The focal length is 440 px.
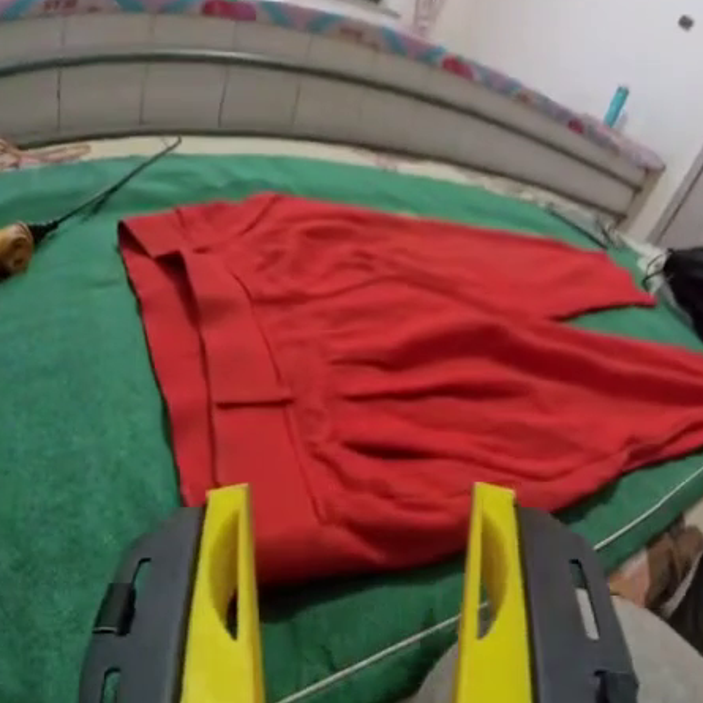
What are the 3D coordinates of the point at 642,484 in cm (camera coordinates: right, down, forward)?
(26.4, 10.2, 33.9)

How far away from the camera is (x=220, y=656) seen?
0.208ft

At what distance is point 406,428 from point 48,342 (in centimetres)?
27.7

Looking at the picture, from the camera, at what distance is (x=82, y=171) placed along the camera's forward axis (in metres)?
0.57

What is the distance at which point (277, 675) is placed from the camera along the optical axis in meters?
0.16

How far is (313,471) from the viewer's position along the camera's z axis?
24.8 cm

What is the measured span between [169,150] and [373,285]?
0.47 meters

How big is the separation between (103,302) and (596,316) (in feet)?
2.04

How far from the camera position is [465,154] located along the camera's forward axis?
174.5 centimetres

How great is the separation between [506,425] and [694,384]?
40.2cm

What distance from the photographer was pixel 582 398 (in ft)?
1.33

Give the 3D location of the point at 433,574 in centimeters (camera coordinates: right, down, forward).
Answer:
(4.7, 12.3, 22.6)

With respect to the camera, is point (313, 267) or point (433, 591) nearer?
point (433, 591)

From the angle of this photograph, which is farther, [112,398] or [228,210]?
[228,210]

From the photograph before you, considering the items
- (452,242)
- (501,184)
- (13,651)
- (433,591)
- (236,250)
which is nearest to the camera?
(13,651)

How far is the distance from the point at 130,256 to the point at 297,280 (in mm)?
165

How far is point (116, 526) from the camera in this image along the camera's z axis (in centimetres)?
20.1

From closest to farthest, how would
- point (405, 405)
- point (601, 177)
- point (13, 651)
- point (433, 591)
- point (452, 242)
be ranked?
point (13, 651) → point (433, 591) → point (405, 405) → point (452, 242) → point (601, 177)

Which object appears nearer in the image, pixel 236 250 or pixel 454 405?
pixel 454 405

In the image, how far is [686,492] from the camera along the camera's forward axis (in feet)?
1.19

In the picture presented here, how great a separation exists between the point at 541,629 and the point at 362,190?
72.9cm

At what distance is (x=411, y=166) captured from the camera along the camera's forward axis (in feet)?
3.37

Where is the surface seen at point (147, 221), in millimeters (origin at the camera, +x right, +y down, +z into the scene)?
(-212, -148, 453)
